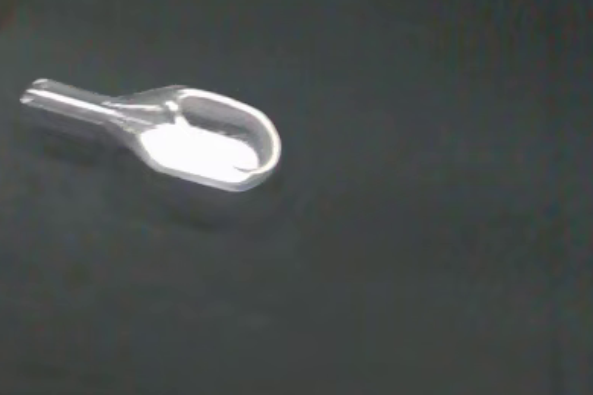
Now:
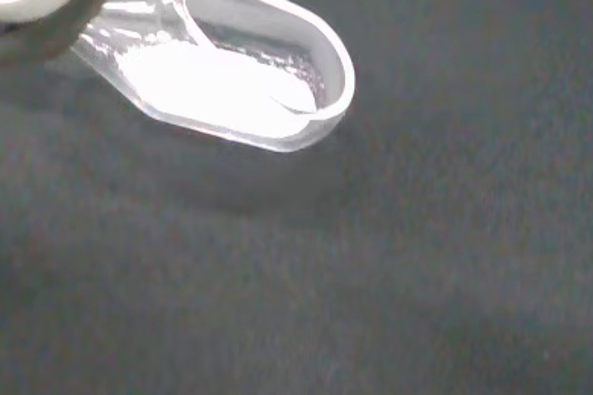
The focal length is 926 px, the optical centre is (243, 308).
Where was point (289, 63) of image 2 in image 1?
[241, 138]
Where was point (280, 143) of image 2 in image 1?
[235, 186]
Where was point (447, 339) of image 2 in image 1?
[329, 303]
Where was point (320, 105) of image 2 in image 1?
[260, 165]
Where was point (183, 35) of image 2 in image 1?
[178, 123]
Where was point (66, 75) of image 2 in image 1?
[107, 146]
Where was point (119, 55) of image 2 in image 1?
[139, 133]
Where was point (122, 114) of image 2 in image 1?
[141, 169]
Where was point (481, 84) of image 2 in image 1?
[363, 149]
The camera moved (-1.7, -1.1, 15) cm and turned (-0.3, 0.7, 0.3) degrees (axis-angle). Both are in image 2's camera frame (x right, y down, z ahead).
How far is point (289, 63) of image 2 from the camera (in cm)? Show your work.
Match in image 1: (241, 138)
Lens distortion: small
With the camera's turn undone = (241, 138) rotated by (0.3, -0.7, -0.3) degrees = (229, 133)
Shift in y = 133 − 63 = 70 px
Pixels from centre = 133 − 308 = -175 px
Depth = (focal length × move down − pixels from centre × move ahead) / shift = (926 × (-1.1) − (-175) × 15) / 70 = (-1018.6 − (-2625)) / 70 = 1606.4 / 70 = 22.9 cm
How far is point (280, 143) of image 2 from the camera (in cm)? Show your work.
Match in image 1: (235, 186)
Lens distortion: small
With the camera's turn undone = (235, 186) rotated by (0.3, -0.7, -0.3) degrees = (223, 181)
Shift in x = 223 − 280 = -57 px
Pixels from centre = 223 − 243 = -20 px
Depth = (focal length × move right − pixels from centre × move ahead) / shift = (926 × (-1.7) − (-20) × 15) / (-57) = (-1574.2 − (-300)) / (-57) = -1274.2 / (-57) = 22.4 cm
